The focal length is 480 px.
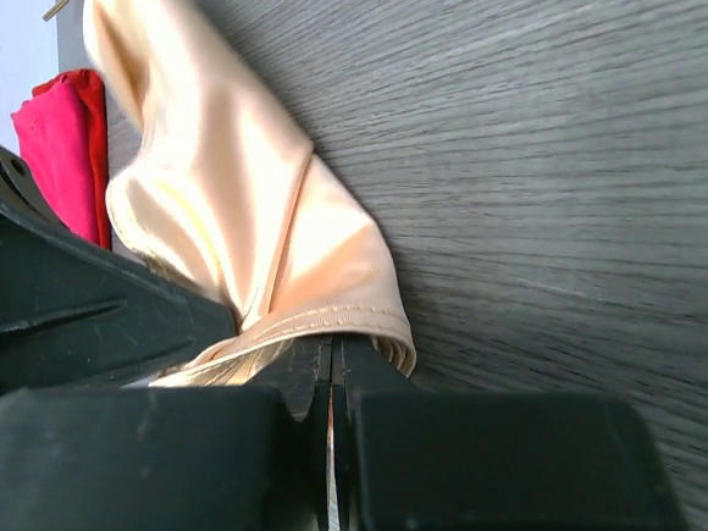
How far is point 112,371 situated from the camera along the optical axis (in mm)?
140

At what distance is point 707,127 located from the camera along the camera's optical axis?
8.1 centimetres

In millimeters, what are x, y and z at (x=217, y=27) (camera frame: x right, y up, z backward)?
(-65, 114, -226)

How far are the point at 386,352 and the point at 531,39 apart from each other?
81 mm

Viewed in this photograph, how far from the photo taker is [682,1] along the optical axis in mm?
83

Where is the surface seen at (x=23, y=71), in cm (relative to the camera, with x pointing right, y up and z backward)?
(-41.4, 24.3, -58.4)

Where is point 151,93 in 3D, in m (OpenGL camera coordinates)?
(-0.087, 0.074, -0.202)

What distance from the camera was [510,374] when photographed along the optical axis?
0.369 ft

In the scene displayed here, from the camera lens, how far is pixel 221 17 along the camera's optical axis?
0.729 feet

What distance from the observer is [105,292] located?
14.7cm

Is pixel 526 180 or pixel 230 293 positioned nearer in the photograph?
pixel 526 180

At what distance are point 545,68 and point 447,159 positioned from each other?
0.031 meters

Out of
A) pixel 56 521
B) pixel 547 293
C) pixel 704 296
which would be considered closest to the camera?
pixel 56 521

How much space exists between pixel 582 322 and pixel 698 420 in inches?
0.99

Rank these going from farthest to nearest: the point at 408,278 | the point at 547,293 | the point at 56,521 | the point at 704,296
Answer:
1. the point at 408,278
2. the point at 547,293
3. the point at 704,296
4. the point at 56,521

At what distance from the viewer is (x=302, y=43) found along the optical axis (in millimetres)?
173

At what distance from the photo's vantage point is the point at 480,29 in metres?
0.114

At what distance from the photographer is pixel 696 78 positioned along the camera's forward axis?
82 mm

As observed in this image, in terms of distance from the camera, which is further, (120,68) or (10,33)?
(10,33)

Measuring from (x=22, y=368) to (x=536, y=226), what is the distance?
14.9 centimetres

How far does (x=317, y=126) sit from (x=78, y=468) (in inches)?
5.92

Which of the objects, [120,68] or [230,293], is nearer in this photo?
[230,293]

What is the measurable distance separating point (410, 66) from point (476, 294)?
6.5cm
